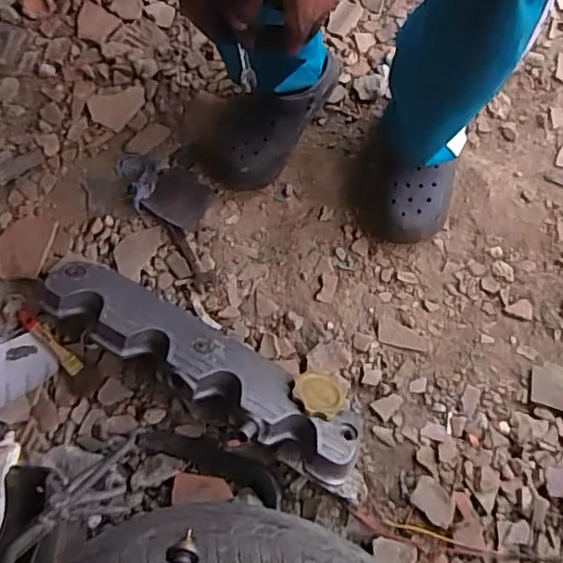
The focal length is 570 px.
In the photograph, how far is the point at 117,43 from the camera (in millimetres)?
998

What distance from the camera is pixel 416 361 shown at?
2.703 ft

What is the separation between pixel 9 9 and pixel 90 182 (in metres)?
0.387

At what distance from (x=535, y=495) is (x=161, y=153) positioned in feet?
2.465

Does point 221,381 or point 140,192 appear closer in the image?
point 221,381

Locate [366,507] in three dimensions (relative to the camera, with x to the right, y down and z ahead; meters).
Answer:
(0.113, 0.290, 0.773)

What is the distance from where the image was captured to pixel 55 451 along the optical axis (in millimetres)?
821

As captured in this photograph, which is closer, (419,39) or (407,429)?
(419,39)

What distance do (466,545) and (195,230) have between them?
1.899 ft

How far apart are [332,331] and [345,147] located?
313 millimetres

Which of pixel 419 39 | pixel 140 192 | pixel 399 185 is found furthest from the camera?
pixel 140 192

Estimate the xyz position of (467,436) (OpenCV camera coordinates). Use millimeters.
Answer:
(254, 208, 791)

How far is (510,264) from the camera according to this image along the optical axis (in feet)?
2.809

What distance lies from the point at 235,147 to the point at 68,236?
30.3cm

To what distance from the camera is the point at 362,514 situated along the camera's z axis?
0.769 m

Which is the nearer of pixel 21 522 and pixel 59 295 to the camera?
pixel 21 522

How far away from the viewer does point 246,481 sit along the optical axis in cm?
80.0

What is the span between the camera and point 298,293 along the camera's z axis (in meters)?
0.867

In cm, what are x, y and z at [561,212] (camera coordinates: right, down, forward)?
(43.9, -10.8, 86.2)

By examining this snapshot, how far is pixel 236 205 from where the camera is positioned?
0.911 metres

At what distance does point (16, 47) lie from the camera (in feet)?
3.277

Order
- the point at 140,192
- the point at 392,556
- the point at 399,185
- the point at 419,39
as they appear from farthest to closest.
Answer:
1. the point at 140,192
2. the point at 399,185
3. the point at 392,556
4. the point at 419,39

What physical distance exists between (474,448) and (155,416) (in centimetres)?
44.1
